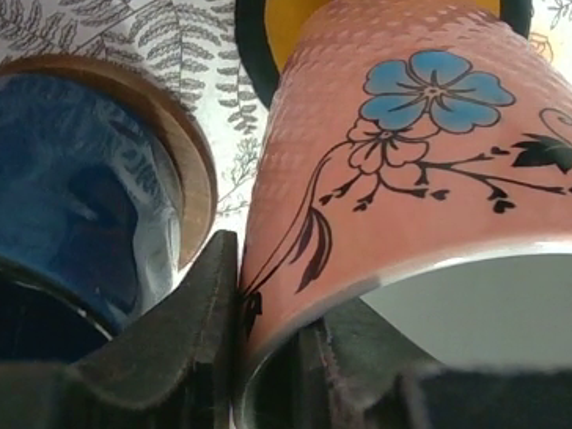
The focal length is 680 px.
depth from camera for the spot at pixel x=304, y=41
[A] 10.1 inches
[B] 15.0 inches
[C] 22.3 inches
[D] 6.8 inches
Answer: [D]
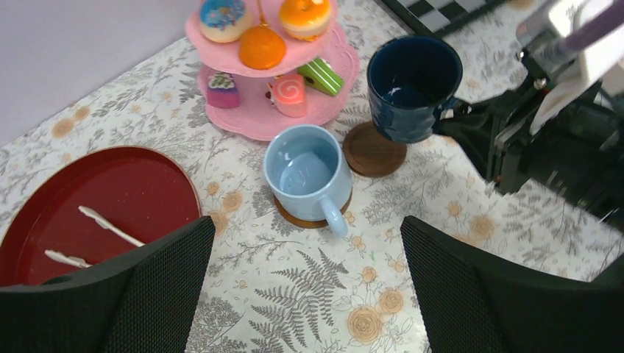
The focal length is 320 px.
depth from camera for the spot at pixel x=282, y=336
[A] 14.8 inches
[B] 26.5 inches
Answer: [A]
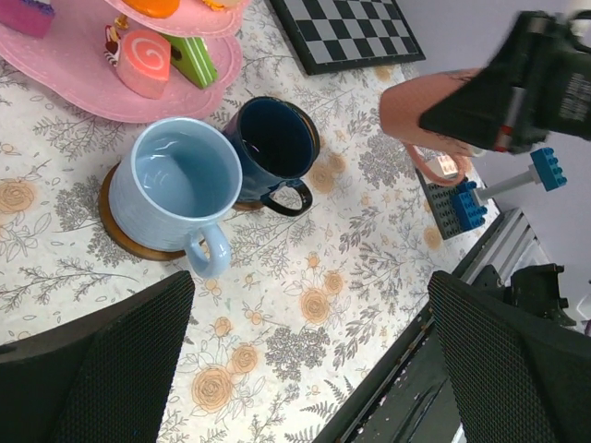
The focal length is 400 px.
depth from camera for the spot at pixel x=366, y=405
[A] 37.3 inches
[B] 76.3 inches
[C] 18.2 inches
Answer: [C]
